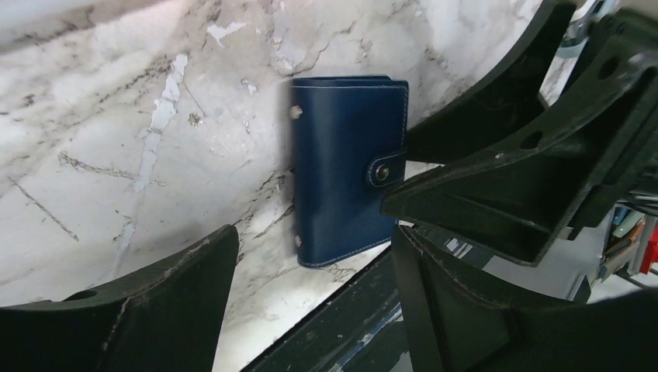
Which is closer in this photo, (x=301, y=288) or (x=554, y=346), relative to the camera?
(x=554, y=346)

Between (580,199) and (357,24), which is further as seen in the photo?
(357,24)

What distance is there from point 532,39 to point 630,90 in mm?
74

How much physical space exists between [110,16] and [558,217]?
0.197m

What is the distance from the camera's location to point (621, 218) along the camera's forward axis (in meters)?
0.764

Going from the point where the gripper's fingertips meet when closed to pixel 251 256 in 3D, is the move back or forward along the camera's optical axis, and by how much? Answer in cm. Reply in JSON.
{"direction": "forward", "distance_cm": 3.7}

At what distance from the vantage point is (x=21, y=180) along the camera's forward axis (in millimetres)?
117

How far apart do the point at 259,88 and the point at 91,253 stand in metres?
0.102

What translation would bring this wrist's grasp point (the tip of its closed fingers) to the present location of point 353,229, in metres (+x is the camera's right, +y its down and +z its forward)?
(0.020, 0.005, 0.052)

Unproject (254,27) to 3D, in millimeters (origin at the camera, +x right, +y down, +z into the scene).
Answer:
(-36, -74, 153)

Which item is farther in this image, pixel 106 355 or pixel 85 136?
pixel 85 136

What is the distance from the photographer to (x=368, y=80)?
17.9cm

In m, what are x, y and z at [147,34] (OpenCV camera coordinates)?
(-0.072, -0.060, 0.128)

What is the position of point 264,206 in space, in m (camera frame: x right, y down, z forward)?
(-0.037, 0.009, 0.182)

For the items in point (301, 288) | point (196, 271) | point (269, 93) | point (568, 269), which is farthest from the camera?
point (568, 269)

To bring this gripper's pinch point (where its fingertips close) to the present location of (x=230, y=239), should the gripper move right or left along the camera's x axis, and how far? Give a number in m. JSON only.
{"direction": "left", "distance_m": 0.033}

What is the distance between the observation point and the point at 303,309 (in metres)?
0.223

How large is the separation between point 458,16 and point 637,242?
889 millimetres

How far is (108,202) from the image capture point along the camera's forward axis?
136mm

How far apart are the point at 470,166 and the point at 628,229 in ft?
2.879

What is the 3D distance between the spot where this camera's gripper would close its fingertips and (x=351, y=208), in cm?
5.0

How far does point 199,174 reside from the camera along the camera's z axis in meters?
0.156

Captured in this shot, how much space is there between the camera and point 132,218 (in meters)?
0.143

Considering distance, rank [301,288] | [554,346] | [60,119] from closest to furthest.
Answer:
1. [554,346]
2. [60,119]
3. [301,288]

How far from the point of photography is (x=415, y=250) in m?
0.109

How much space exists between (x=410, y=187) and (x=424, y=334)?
0.086 meters

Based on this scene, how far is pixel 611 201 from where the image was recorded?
147 mm
